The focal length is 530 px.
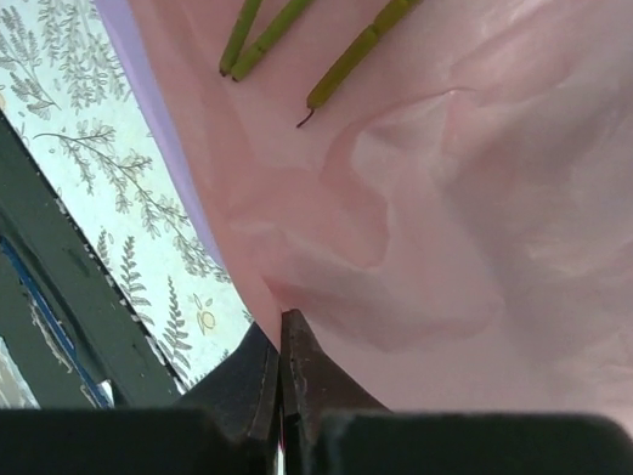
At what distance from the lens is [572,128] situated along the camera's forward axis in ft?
0.489

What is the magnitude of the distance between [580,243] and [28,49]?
0.262 metres

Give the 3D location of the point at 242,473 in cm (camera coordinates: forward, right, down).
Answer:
(4.6, -0.7, 2.1)

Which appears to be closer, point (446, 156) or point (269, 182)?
point (446, 156)

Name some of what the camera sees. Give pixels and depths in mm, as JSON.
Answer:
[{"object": "pink sheet", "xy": [555, 222], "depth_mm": 157}]

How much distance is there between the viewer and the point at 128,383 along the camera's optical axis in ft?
0.877

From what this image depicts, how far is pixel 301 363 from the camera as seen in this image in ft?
0.318

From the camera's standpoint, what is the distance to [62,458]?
30 mm

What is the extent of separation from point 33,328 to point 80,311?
0.157ft

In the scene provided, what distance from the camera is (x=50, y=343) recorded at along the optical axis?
0.290 metres

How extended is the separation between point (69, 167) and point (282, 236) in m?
0.138

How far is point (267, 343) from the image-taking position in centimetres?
11.0

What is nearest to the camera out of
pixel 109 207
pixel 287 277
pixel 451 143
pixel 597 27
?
pixel 597 27

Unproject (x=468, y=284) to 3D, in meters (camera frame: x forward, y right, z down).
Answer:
(0.171, 0.048, 0.015)

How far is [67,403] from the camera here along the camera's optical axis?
29.6cm

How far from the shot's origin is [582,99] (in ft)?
0.480

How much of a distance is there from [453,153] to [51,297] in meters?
0.236

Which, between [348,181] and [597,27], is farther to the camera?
[348,181]
